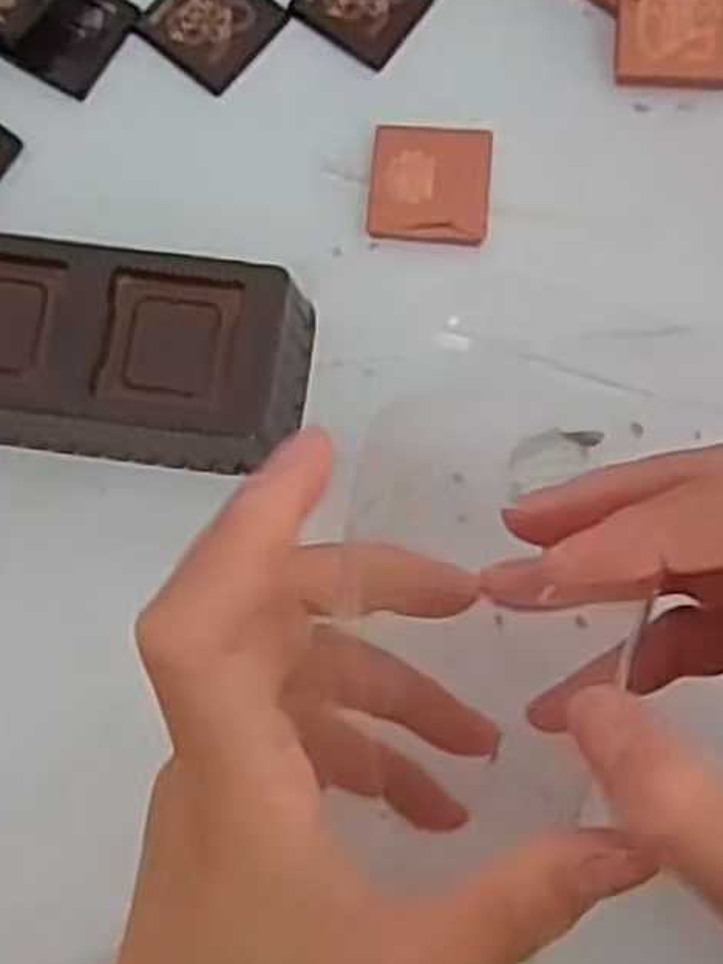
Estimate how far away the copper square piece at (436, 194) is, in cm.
34.0
